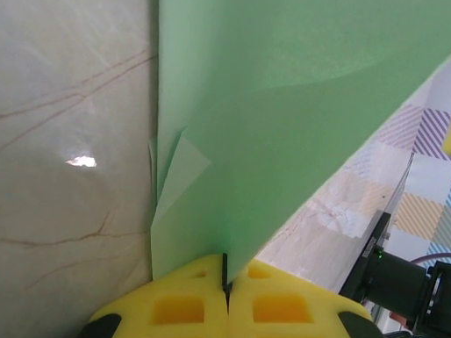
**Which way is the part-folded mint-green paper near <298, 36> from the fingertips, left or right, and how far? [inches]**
right by 0.6

